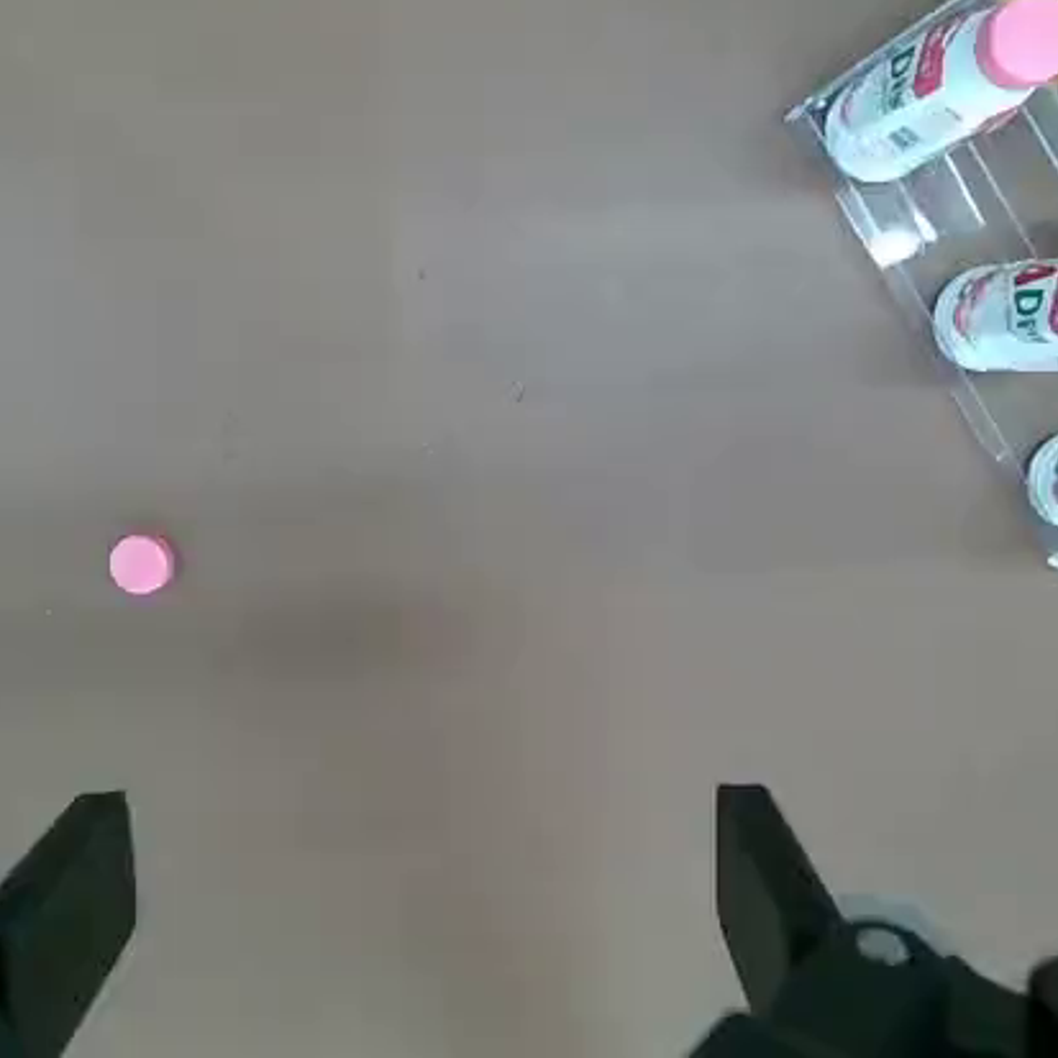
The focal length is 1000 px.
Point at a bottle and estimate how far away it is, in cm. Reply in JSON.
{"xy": [972, 65], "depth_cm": 45.0}
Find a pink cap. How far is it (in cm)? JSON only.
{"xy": [1033, 34], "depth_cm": 43.0}
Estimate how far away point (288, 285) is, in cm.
64.2
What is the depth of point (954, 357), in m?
0.620
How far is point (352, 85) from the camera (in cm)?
63.0
